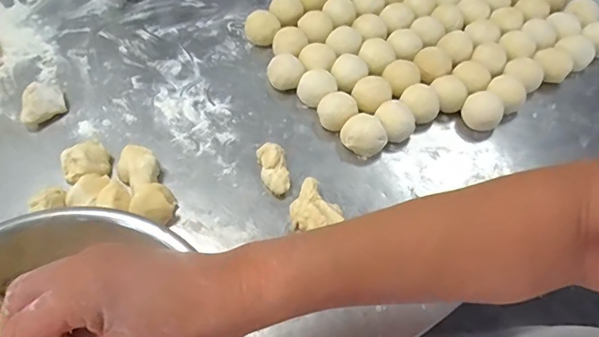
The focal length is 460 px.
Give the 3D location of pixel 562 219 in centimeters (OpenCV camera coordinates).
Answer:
(16.1, 3.1, 28.1)

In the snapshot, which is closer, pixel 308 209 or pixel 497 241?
pixel 497 241

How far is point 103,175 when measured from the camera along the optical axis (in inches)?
18.83

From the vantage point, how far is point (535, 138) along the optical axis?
0.556m

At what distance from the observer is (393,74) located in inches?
21.94

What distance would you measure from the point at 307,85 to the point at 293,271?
0.314 m

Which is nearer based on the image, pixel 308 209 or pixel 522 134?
pixel 308 209

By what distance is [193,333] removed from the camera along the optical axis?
0.251 metres

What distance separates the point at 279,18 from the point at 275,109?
0.467 ft

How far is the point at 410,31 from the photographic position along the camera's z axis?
0.594 meters

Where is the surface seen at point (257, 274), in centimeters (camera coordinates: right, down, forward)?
(-2.5, 6.2, 26.9)

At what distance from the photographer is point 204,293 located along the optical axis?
0.836 ft

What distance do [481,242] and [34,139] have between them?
1.583ft

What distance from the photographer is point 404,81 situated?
0.555 m

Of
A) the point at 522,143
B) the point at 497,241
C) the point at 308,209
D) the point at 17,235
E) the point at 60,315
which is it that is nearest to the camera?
the point at 60,315

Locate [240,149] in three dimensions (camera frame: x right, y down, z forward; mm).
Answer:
(-67, -22, 522)

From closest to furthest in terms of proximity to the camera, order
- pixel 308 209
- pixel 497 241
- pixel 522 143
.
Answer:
pixel 497 241 → pixel 308 209 → pixel 522 143

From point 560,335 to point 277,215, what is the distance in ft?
1.158

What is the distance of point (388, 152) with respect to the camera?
1.737ft

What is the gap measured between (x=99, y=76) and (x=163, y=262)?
391 millimetres

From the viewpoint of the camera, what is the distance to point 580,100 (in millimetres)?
584

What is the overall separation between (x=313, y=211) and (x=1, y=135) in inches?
14.36

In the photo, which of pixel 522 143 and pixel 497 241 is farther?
pixel 522 143
